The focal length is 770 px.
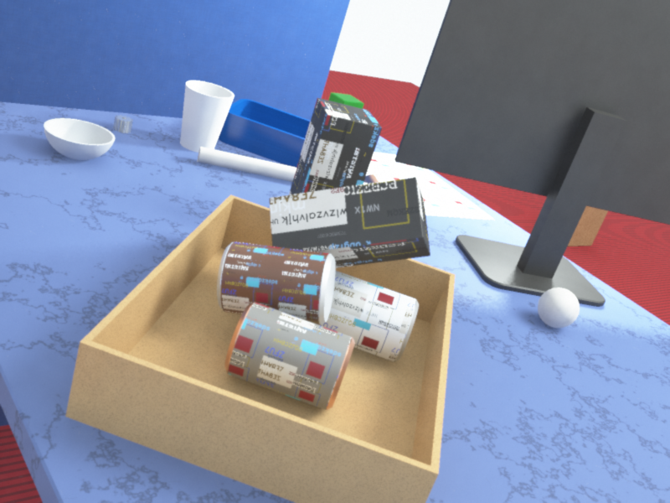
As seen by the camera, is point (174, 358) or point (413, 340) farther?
point (413, 340)

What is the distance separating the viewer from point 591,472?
80.0 centimetres

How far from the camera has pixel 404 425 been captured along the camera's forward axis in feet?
2.527

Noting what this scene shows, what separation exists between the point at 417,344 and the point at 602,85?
500 millimetres

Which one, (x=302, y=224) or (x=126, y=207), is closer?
(x=302, y=224)

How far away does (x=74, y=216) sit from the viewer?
965 millimetres

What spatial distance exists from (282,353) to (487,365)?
32.7 cm

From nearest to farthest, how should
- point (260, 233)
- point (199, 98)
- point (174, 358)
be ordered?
point (174, 358) → point (260, 233) → point (199, 98)

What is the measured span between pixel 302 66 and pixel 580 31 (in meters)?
0.894

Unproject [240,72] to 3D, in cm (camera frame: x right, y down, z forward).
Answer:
(-21.6, -40.9, 177.2)

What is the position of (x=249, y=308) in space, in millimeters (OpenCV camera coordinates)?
(-81, 55, 736)

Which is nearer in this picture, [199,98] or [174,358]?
[174,358]

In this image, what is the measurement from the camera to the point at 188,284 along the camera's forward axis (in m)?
0.893

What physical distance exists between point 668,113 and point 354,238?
63.4 centimetres

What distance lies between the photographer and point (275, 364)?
0.717 metres

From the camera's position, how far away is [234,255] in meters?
0.779

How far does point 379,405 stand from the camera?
78.9 cm

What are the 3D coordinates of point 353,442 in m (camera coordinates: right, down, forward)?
(0.015, 0.148, 0.603)

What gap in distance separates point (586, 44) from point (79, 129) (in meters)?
0.755

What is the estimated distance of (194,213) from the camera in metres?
1.082

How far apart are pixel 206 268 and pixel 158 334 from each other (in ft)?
0.558

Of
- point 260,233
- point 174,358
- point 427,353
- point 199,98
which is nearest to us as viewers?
point 174,358

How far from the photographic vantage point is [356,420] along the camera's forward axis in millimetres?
754
